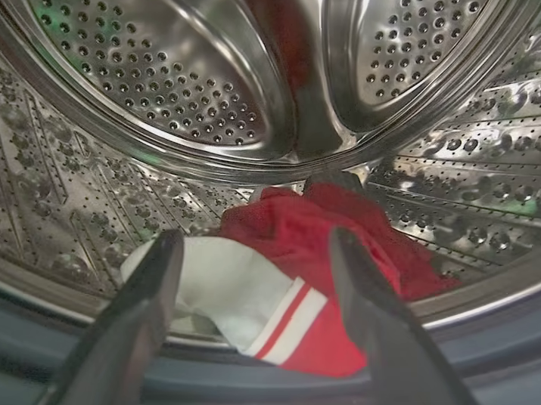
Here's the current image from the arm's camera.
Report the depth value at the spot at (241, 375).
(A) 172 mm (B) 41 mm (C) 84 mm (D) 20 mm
A
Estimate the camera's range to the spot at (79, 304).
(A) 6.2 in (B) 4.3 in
A
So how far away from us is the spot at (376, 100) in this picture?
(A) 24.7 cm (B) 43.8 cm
B
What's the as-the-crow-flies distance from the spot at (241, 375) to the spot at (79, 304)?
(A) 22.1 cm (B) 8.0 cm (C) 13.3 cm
B
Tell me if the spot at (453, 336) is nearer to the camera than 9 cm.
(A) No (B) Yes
A
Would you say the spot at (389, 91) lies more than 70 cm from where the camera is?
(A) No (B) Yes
A
